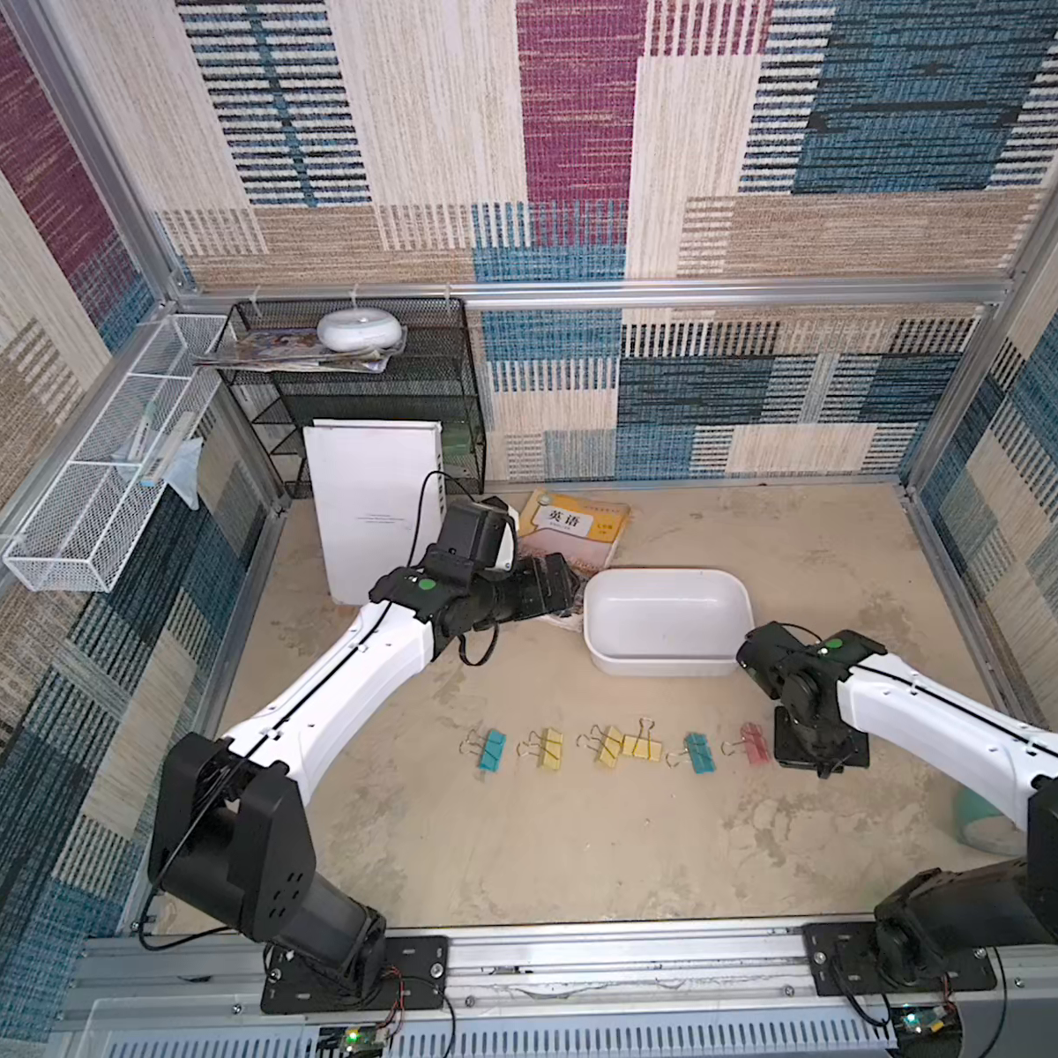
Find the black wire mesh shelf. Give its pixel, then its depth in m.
(430, 379), 1.100 m
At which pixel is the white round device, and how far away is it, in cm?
(354, 330), 87.6 cm
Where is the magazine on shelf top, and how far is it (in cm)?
(301, 349), 92.0 cm
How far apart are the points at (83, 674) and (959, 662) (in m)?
1.180
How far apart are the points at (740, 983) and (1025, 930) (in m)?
0.338
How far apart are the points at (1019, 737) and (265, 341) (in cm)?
97.8
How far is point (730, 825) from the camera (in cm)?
85.3
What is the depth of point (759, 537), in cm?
116.5
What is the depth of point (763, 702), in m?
0.960
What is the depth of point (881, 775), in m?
0.890
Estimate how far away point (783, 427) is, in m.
1.189
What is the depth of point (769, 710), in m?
0.951
